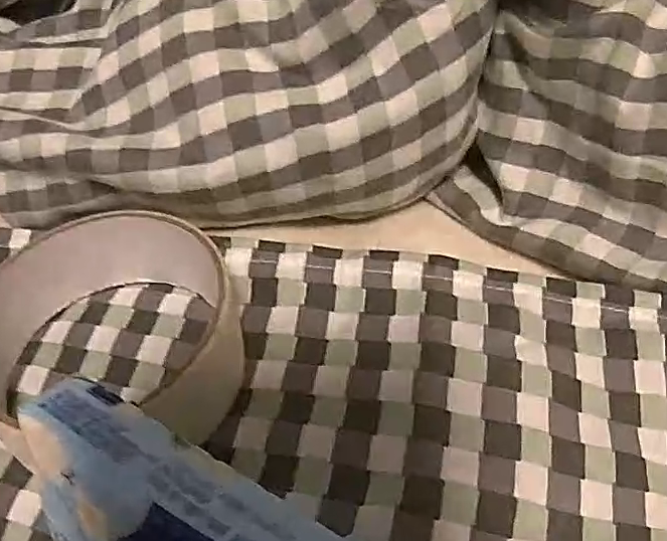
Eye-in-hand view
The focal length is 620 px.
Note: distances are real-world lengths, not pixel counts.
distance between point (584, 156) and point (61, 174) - 19.3 cm
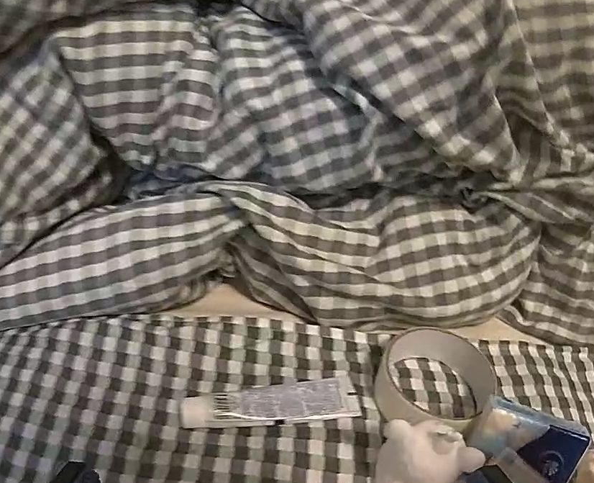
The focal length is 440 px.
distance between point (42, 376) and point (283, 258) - 20.8 cm
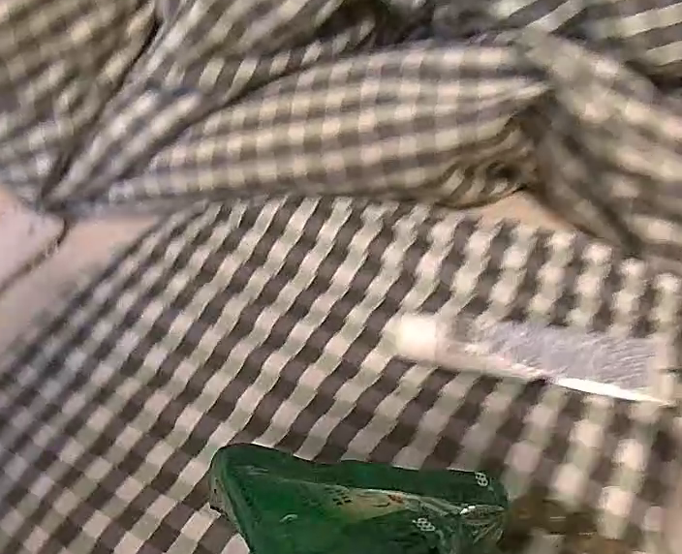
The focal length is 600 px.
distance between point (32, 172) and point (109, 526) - 24.3 cm
